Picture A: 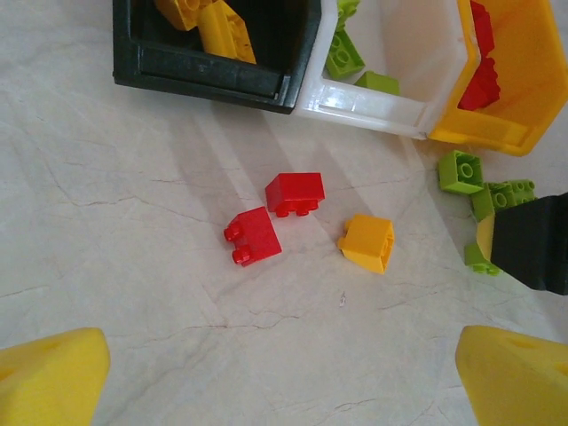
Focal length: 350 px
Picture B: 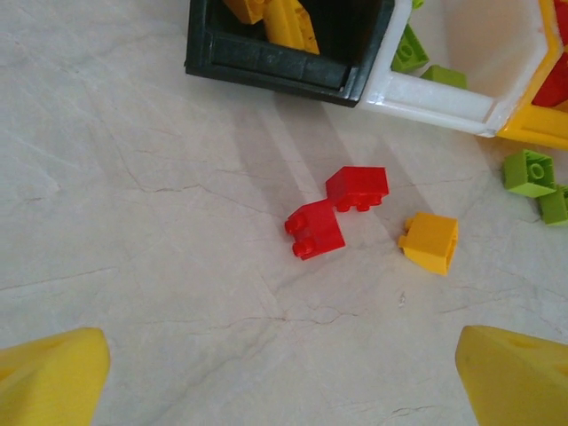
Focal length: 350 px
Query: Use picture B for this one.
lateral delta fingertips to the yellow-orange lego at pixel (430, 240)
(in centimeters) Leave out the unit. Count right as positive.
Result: +10.5
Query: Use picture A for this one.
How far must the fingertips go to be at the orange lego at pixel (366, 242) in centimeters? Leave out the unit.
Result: 17.1
